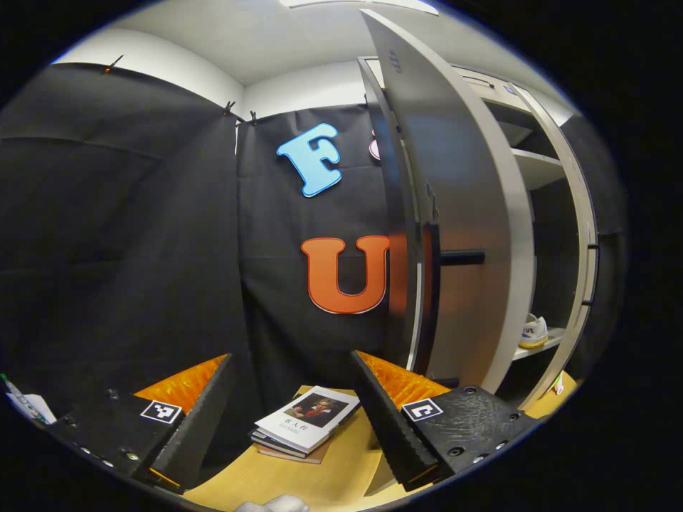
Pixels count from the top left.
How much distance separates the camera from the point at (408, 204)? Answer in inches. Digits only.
12.3

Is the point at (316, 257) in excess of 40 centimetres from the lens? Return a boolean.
True

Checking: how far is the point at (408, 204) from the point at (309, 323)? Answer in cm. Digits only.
67.1

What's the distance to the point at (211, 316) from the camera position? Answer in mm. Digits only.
666

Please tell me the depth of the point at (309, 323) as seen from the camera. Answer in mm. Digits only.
825

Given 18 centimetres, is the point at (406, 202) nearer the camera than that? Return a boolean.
False

